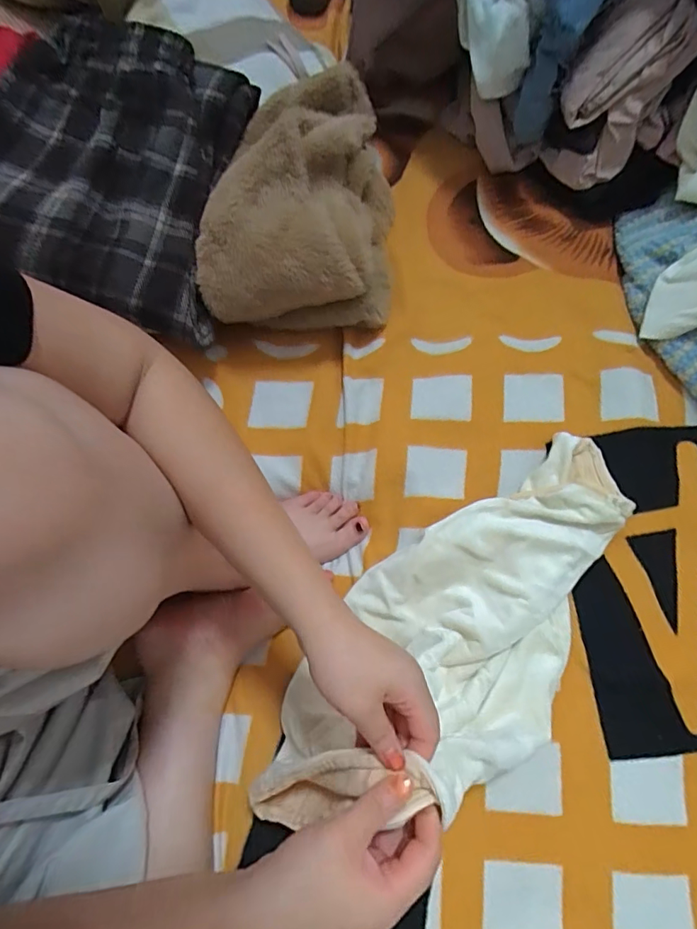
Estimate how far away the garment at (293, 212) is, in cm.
53.6
